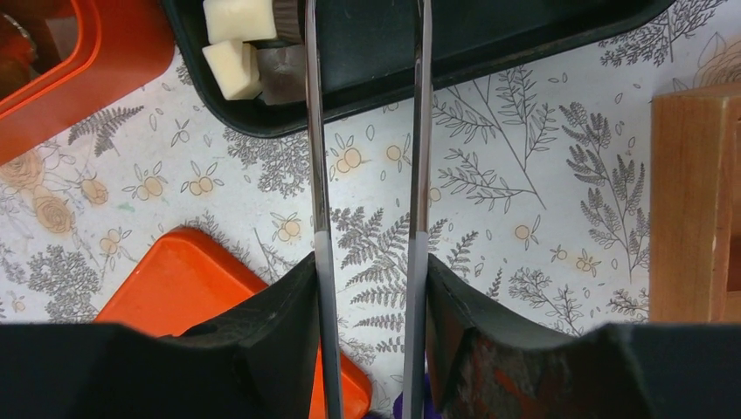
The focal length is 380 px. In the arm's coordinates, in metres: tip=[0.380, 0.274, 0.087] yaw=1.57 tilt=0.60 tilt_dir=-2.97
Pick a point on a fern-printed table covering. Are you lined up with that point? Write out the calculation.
Fern-printed table covering: at (538, 194)
Going straight down, the gripper lands at: (389, 207)
Offset right in the image ≈ 0.084 m
Offset up in the image ≈ 0.009 m
Image right, in the arm's axes = (cos(yaw), sin(yaw)) = (cos(1.57), sin(1.57)) = (0.001, 1.000)
Image up, in the arm's axes = (-sin(yaw), cos(yaw)) = (-1.000, 0.001)
Move = offset right · image right + offset up · image up = 0.084 · (0.001, 1.000) + 0.009 · (-1.000, 0.001) = (-0.009, 0.084) m
New position = tip + move = (0.380, 0.274) + (-0.009, 0.084) = (0.371, 0.358) m
Length of the move = √((-0.009)² + 0.084²) = 0.084 m
Lined up (within 0.02 m)? 0.084 ≥ 0.02, so no
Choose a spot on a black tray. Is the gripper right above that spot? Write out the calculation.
Black tray: at (495, 34)
Going straight down, the gripper lands at: (389, 207)
Offset right in the image ≈ 0.054 m
Offset up in the image ≈ 0.093 m
Image right, in the arm's axes = (cos(yaw), sin(yaw)) = (cos(1.57), sin(1.57)) = (0.001, 1.000)
Image up, in the arm's axes = (-sin(yaw), cos(yaw)) = (-1.000, 0.001)
Move = offset right · image right + offset up · image up = 0.054 · (0.001, 1.000) + 0.093 · (-1.000, 0.001) = (-0.093, 0.054) m
New position = tip + move = (0.380, 0.274) + (-0.093, 0.054) = (0.287, 0.328) m
Length of the move = √((-0.093)² + 0.054²) = 0.108 m
Lined up (within 0.02 m)? 0.108 ≥ 0.02, so no
